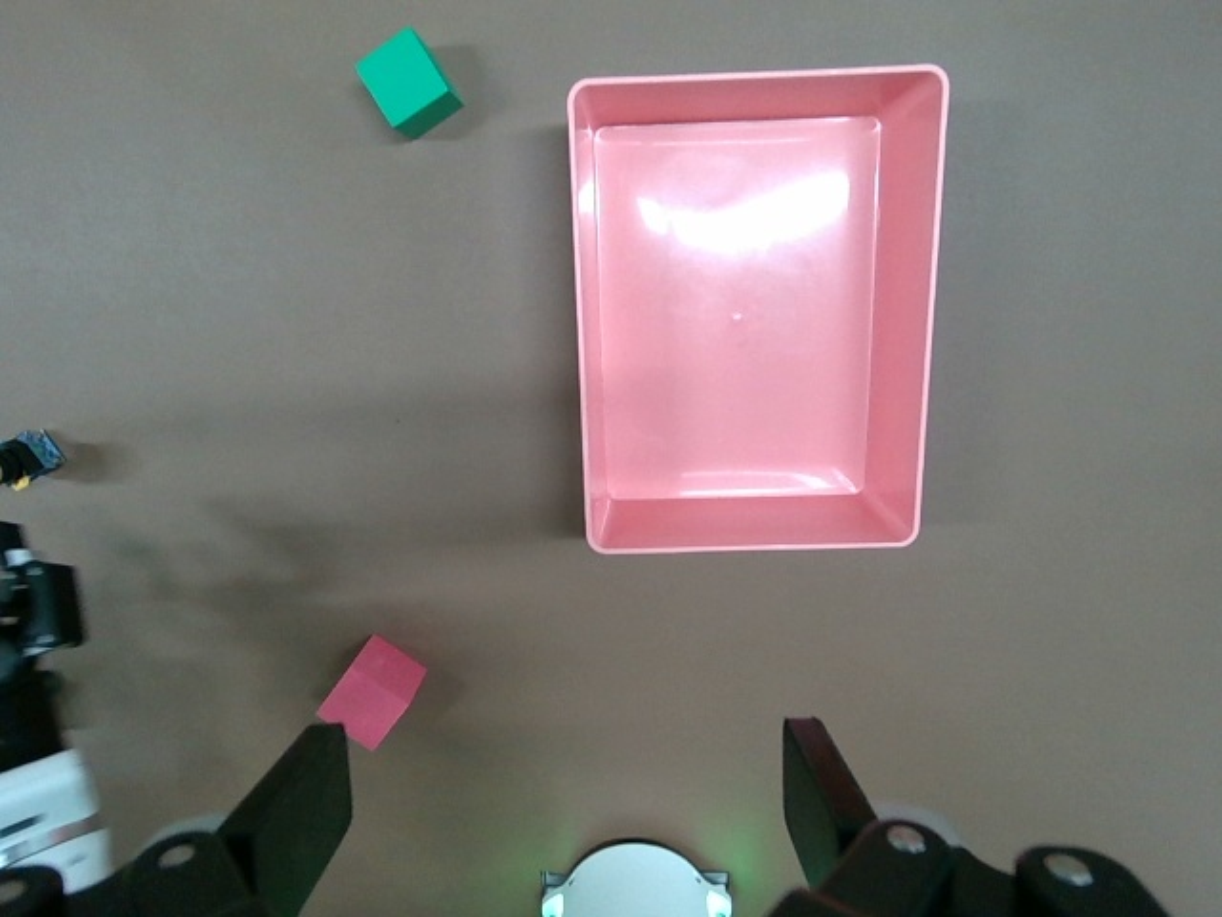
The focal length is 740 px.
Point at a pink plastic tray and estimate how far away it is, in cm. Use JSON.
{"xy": [757, 209], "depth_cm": 56.9}
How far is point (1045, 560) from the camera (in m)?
0.637
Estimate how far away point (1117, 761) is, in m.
0.685
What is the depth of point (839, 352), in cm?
59.6
